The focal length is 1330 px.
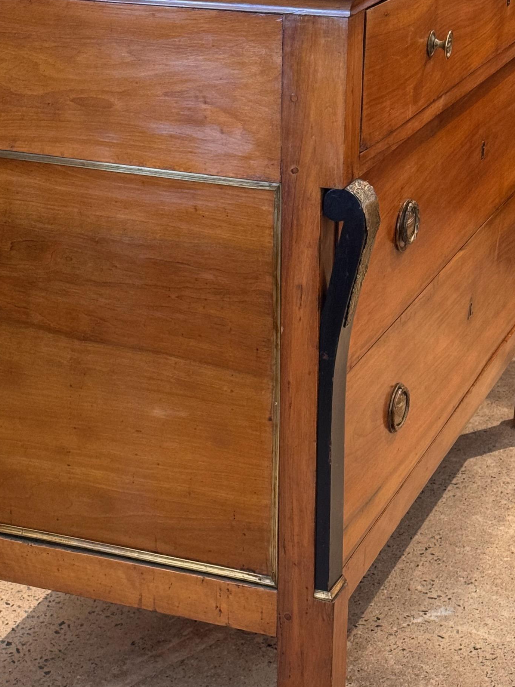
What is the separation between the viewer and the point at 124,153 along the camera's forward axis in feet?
4.79

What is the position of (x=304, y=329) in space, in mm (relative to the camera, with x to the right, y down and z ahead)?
(52, -16, 1453)

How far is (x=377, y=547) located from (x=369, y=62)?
67 cm

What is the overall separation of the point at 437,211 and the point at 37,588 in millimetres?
841

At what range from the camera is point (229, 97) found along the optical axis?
1392mm

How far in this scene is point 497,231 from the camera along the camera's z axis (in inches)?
84.5

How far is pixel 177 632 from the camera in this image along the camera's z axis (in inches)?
81.1

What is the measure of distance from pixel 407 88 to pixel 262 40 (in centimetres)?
23

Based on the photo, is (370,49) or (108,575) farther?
(108,575)

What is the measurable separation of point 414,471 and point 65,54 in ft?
2.58

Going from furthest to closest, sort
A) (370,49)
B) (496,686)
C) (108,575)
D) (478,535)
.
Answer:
1. (478,535)
2. (496,686)
3. (108,575)
4. (370,49)

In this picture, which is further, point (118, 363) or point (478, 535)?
point (478, 535)

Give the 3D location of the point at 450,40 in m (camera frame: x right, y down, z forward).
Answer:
(0.24, -0.37, 1.63)

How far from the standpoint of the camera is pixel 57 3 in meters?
1.43

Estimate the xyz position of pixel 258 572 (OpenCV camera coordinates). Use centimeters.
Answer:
(0, 27, 158)

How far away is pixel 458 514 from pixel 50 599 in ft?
2.49

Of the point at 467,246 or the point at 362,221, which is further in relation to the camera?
the point at 467,246

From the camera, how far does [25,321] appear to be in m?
1.58

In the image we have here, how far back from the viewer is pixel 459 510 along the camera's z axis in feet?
8.00

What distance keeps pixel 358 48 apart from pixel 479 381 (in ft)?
3.05

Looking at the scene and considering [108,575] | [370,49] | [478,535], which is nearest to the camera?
[370,49]

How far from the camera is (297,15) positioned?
1.33 m

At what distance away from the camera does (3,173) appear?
5.01 ft
